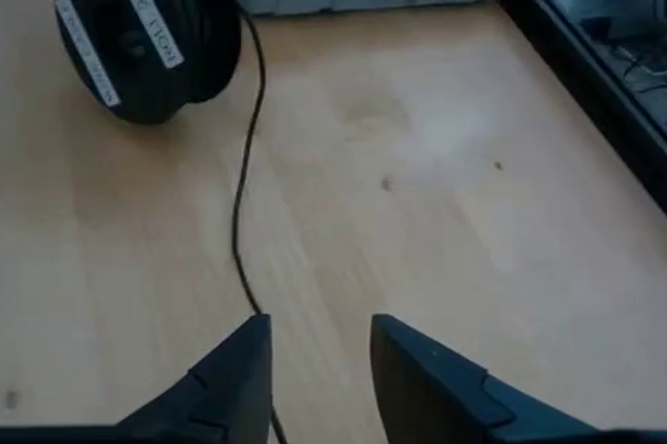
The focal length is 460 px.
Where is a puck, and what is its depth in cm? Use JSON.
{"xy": [150, 55], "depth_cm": 16.8}
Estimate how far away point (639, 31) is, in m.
1.871
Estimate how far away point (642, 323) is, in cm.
21.5
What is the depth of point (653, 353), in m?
0.208
